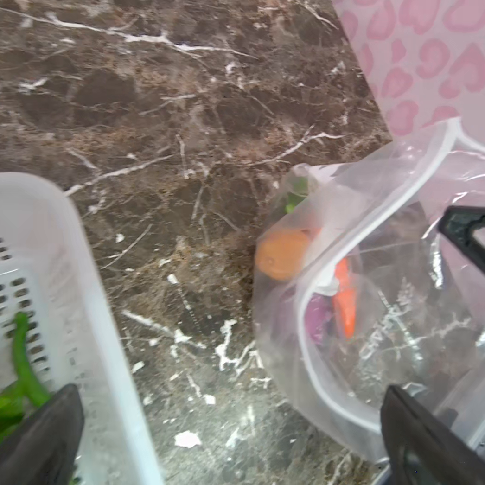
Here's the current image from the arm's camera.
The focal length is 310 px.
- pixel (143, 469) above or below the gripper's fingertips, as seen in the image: below
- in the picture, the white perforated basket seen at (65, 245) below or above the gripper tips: above
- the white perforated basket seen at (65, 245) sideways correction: left 10.9 centimeters
